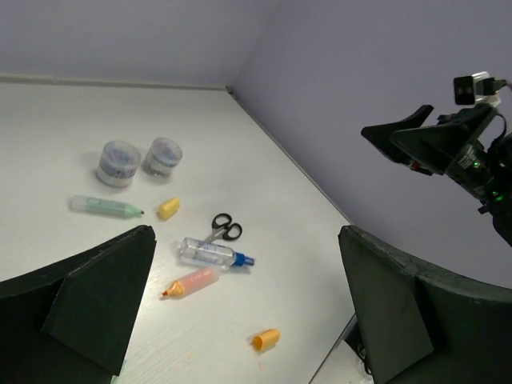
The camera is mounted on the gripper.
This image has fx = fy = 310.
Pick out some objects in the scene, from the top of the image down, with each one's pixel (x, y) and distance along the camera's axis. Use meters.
- yellow plastic cap: [169, 208]; 0.524 m
- black scissors: [223, 226]; 0.587 m
- clear bottle: [202, 253]; 0.493 m
- orange glue tube: [188, 284]; 0.458 m
- yellow plastic cap: [269, 338]; 0.467 m

